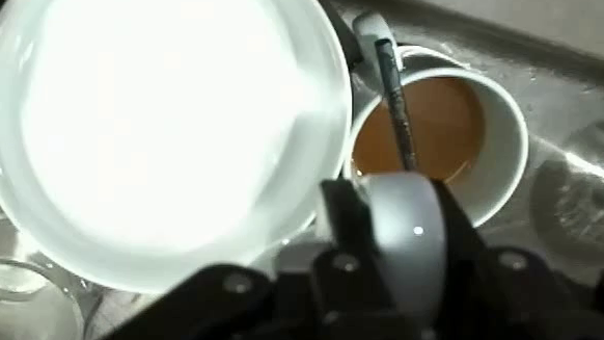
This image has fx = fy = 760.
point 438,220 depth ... 14.7 centimeters
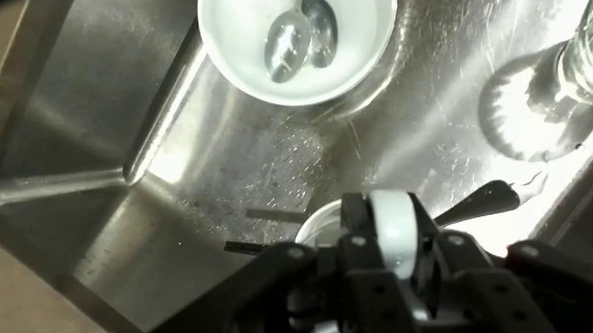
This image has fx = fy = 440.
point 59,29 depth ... 31.8 centimeters
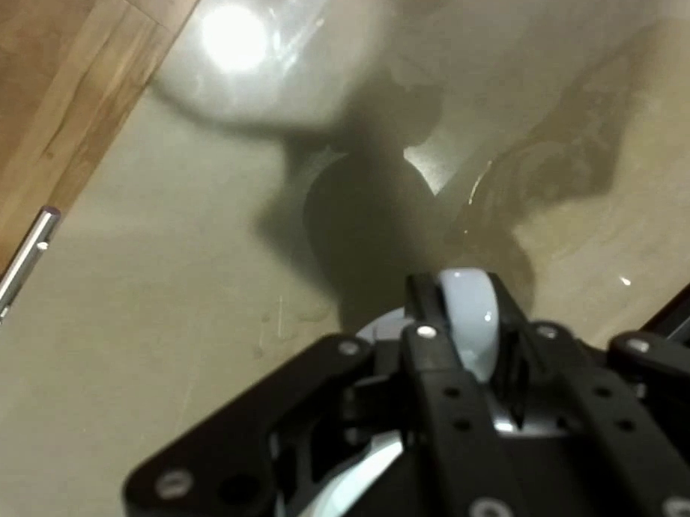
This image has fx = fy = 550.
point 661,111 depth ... 23.1 centimeters
